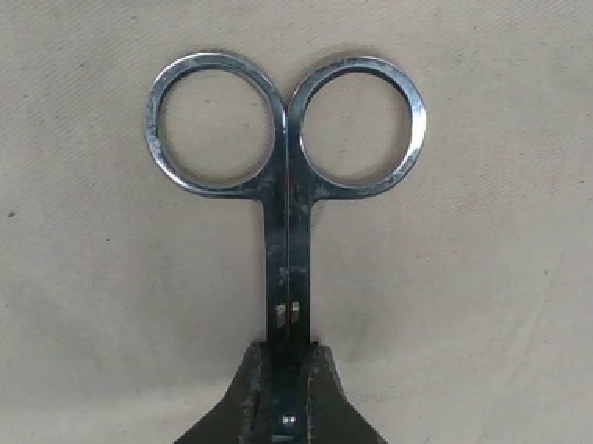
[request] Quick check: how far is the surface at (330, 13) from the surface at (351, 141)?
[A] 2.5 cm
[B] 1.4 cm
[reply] A
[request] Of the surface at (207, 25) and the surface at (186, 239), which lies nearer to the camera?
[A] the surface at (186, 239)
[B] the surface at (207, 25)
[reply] B
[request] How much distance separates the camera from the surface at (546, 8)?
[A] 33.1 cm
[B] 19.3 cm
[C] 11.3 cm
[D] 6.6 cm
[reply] C
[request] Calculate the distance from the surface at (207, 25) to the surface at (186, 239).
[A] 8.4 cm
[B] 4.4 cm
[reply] B
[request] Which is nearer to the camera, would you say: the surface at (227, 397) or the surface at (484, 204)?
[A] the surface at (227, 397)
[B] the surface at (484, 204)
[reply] A
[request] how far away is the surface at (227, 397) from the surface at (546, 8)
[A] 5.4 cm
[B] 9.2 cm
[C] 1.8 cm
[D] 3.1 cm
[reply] B
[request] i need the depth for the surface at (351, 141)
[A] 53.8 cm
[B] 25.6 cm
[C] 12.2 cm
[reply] C
